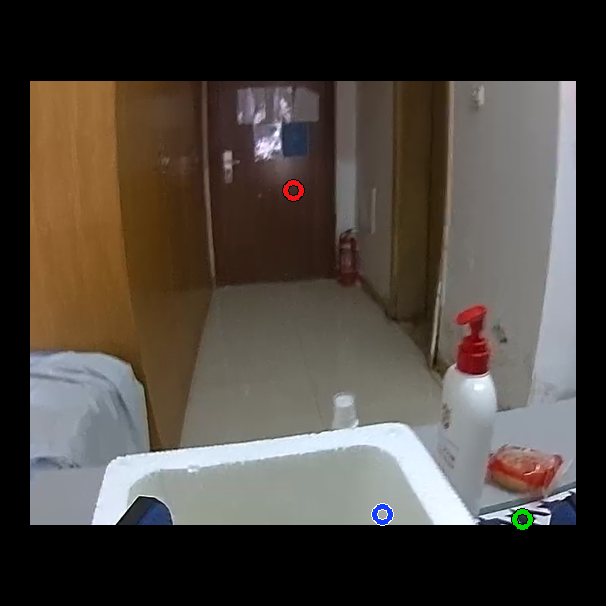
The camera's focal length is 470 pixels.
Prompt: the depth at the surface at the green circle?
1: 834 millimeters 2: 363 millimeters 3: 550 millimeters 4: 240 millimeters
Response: 2

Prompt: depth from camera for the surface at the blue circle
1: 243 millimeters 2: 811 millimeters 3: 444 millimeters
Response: 1

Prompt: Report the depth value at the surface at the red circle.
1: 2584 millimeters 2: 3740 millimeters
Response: 2

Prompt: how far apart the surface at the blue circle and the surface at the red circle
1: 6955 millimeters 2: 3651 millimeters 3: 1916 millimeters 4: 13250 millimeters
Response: 2

